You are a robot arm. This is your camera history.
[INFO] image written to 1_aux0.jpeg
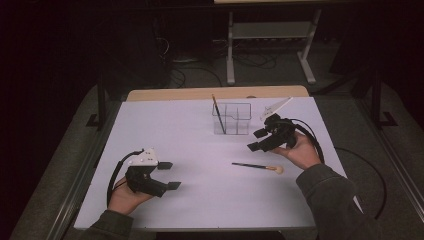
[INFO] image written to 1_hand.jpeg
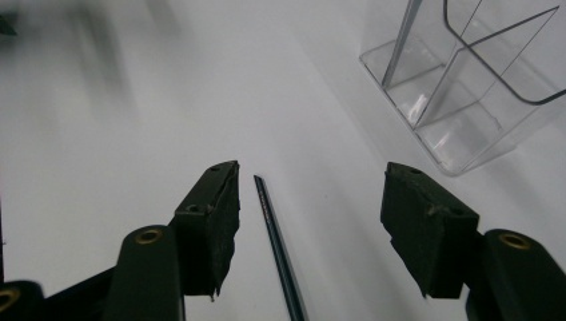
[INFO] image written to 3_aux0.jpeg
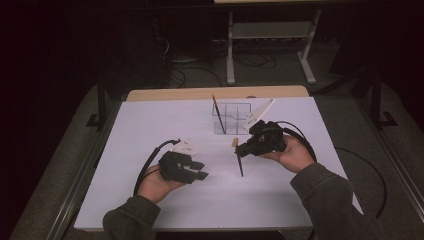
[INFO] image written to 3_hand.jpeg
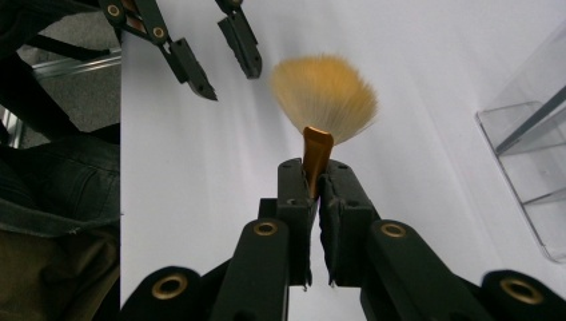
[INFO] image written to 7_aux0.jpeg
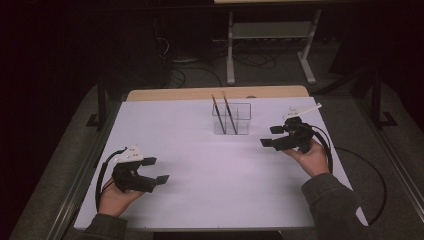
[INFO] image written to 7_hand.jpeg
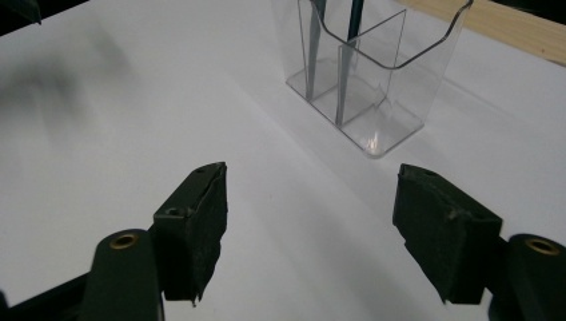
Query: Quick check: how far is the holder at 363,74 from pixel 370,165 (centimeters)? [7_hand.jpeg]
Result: Around 7.6cm.
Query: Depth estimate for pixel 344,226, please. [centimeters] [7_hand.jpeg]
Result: About 20.0cm from the camera.
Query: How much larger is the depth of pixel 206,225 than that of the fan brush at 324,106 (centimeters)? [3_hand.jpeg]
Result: Pixel 206,225 sits 14.0cm further back.
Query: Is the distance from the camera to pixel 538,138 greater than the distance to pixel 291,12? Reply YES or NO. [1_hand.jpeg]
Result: NO.
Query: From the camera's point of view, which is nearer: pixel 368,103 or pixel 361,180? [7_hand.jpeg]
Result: Pixel 368,103 is closer.
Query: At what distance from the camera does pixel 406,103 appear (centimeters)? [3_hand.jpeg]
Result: Roughly 26.0cm.
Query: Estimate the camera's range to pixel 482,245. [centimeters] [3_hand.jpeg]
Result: 21.0cm.
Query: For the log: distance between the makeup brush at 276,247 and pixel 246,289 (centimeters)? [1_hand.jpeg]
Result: Around 3.3cm, point to point.
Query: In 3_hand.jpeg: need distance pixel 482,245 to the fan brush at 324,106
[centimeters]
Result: 19.2cm or so.
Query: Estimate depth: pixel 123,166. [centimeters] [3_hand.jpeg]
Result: That's 26.4cm.
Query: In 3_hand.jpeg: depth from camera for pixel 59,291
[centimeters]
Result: The depth is 29.4cm.
